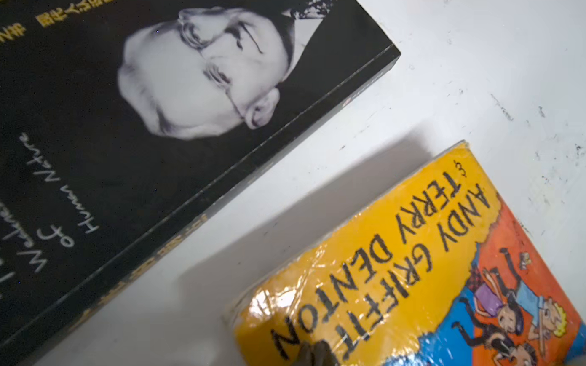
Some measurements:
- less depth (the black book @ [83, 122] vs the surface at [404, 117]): the black book @ [83, 122]
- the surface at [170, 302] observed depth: 10 cm
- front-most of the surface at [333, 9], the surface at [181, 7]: the surface at [181, 7]
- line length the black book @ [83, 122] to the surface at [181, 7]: 6 cm
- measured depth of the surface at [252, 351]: 9 cm
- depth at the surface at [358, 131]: 14 cm
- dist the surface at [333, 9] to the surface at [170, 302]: 14 cm
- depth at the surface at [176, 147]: 11 cm
